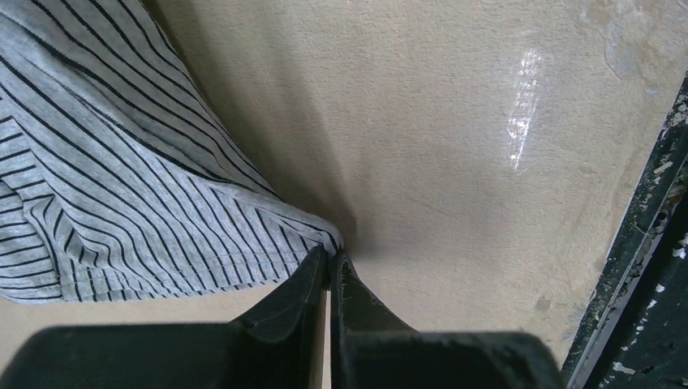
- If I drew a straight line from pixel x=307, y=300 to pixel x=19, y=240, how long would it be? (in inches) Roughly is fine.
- 6 inches
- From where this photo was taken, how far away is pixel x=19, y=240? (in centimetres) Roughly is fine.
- 15 centimetres
